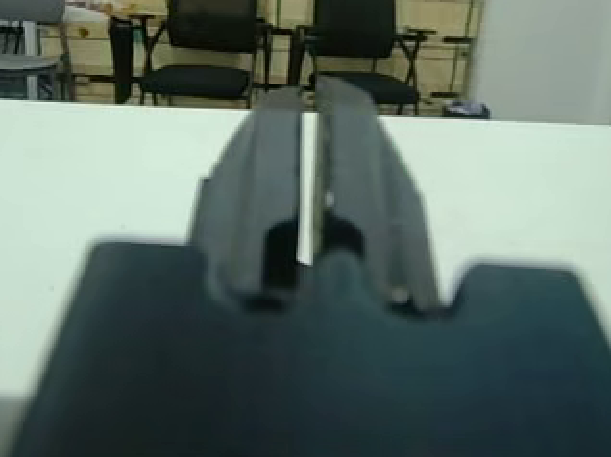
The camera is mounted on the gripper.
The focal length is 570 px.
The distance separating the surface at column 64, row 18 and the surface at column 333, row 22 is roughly 105 cm.
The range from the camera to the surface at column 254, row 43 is 203 cm.
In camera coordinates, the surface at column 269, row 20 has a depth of 214 cm.
